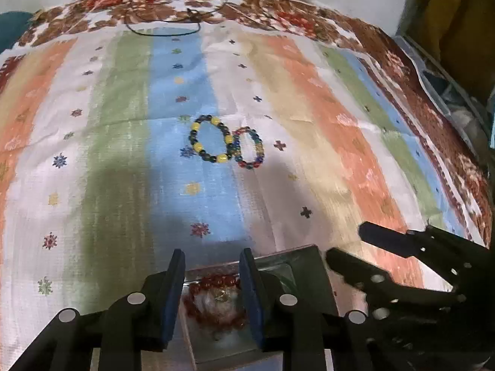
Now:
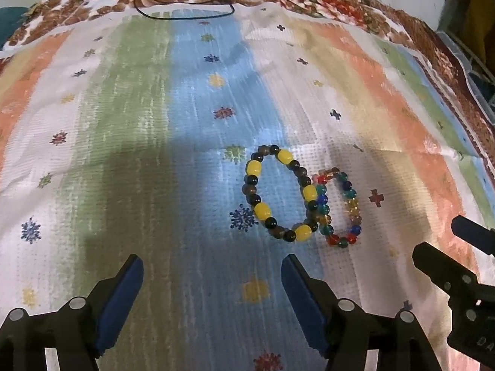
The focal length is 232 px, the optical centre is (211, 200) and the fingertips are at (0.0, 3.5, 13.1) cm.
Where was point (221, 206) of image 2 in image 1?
[175, 145]
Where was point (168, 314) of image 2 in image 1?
[142, 198]
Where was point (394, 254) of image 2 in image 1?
[292, 178]
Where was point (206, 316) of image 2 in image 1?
[164, 200]
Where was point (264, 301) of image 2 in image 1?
[197, 193]
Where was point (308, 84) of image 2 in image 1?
[242, 81]
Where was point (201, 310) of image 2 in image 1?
[161, 198]
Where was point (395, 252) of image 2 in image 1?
[293, 176]
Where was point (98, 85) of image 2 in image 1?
[103, 81]
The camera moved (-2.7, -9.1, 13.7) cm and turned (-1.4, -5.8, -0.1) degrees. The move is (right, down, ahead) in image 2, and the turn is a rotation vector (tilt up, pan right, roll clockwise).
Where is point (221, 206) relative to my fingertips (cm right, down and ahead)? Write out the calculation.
In image 1: (175, 145)
Lens distortion: small
Without the rotation = (175, 145) rotated by (1.4, 5.8, 0.1) degrees = (199, 140)
Parallax in y = 140 - 206 = -66 px
Pixels from centre = 140 - 200 = -60 px
Depth = (focal length * move down - pixels from centre * move ahead) / parallax = (232 * (-9.1) - (-60) * 13.7) / (-66) = (-2111.2 - (-822)) / (-66) = -1289.2 / (-66) = 19.5 cm
Right of the camera = (x - centre x) * depth / focal length = (221 - 211) * 19.5 / 232 = 0.8 cm
Down from the camera = (y - centre y) * depth / focal length = (206 - 200) * 19.5 / 232 = 0.5 cm
From the fingertips = (right, down, depth) - fingertips = (0.8, 0.5, 19.5) - (0.0, 3.5, 13.1) = (0.8, -3.0, 6.4) cm
Is that point where the fingertips would close? no
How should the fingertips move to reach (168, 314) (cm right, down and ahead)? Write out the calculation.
In image 1: (142, 198)
Lens distortion: too large to triangulate
Depth by eye ≈ 14.8 cm
Right of the camera ≈ -3.1 cm
Down from the camera ≈ 8.1 cm
From the fingertips = (right, down, depth) - fingertips = (-3.1, 8.1, 14.8) - (0.0, 3.5, 13.1) = (-3.1, 4.6, 1.7) cm
Is that point where the fingertips would close? no
